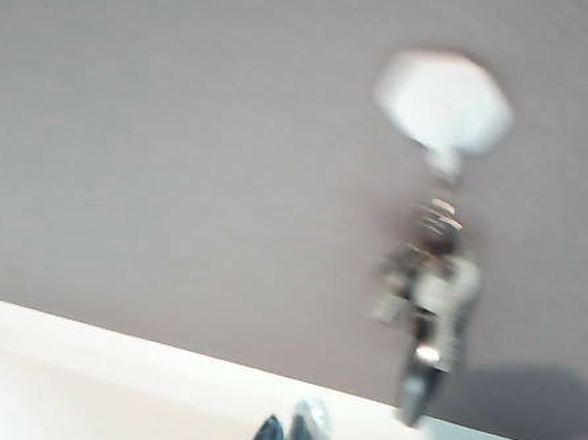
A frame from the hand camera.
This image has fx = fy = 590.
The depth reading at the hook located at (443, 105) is 15.8 centimeters.
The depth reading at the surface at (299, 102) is 17.6 centimeters.
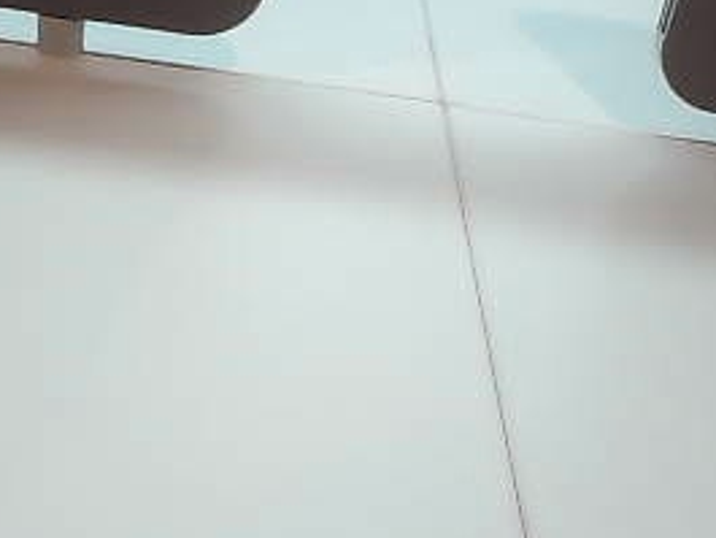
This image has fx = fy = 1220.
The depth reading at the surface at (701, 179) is 60.8 centimeters.
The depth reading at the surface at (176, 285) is 44.9 centimeters.
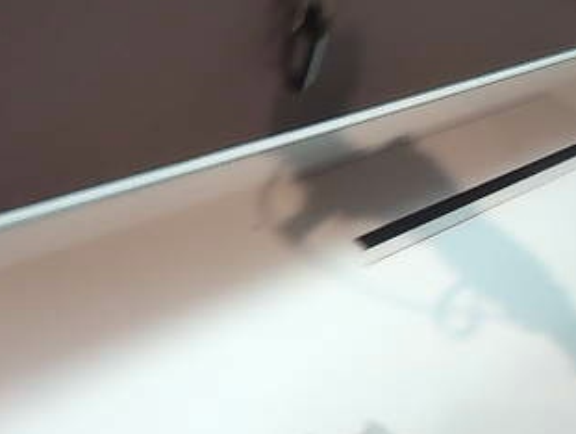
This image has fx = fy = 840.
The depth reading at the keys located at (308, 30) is 63.2 centimeters.
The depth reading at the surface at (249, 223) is 65.0 centimeters.
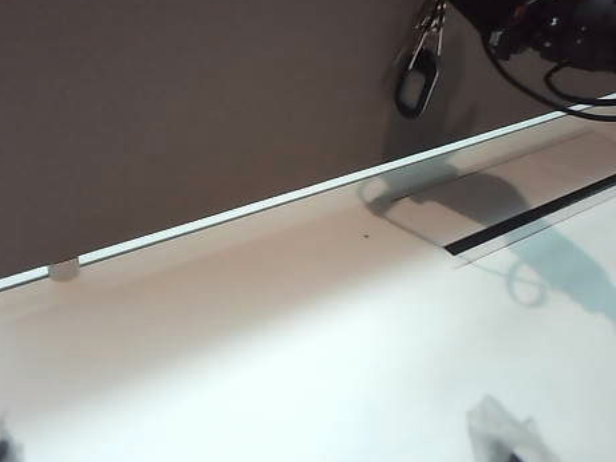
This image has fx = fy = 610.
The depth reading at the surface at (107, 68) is 39.3 centimeters.
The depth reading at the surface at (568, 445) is 43.4 centimeters.
